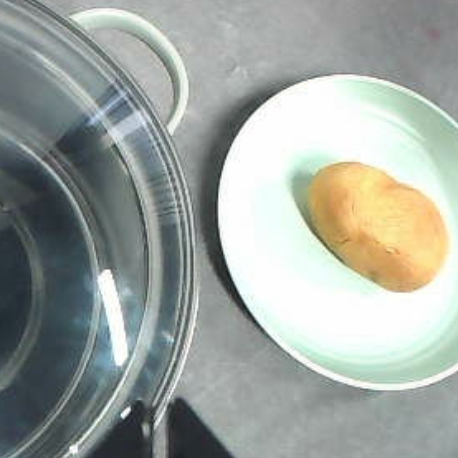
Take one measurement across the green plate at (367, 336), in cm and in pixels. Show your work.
Real size ≈ 20.7 cm
Edges: (293, 86), (439, 378)
Apparent size = √((439 - 293)² + (378 - 86)²) = 326 px
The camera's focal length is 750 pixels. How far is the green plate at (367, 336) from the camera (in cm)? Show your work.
Depth = focal length × real size / apparent size = 750 × 20.7 / 326 = 47.6 cm
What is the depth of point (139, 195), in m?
0.328
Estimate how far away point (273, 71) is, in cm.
51.7
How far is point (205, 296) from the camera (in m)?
0.463
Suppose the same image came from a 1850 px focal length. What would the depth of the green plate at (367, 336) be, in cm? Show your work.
Depth = focal length × real size / apparent size = 1850 × 20.7 / 326 = 117.5 cm
